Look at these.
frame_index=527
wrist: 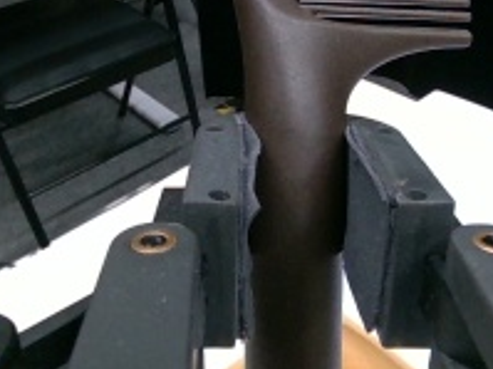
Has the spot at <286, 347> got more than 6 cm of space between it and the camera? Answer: Yes.
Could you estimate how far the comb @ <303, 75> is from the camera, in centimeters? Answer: Approx. 10 cm.
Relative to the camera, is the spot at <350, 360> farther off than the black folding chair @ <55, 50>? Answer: No.
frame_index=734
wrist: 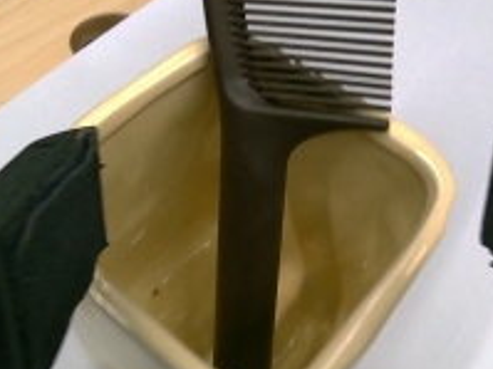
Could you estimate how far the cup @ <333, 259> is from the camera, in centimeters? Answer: Approx. 20 cm.
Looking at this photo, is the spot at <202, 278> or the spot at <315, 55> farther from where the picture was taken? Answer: The spot at <202, 278>.
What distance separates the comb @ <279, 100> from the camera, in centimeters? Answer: Approx. 13 cm.
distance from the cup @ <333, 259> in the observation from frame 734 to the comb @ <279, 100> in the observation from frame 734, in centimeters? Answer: Approx. 8 cm.
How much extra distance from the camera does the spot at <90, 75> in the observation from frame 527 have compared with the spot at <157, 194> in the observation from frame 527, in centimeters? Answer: Approx. 62 cm.
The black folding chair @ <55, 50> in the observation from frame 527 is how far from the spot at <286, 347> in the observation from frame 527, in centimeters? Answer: Approx. 106 cm.
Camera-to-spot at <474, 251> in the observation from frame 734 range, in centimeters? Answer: Approx. 24 cm.
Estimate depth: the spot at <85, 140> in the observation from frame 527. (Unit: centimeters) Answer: Approx. 155 cm.
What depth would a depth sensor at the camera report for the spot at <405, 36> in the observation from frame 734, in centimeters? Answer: Approx. 32 cm.
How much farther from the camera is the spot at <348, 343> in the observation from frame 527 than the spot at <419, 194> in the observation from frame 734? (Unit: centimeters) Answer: 6 cm.
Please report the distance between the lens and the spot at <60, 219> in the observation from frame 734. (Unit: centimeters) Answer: Approx. 8 cm.
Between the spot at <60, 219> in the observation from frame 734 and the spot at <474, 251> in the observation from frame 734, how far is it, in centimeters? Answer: Approx. 21 cm.
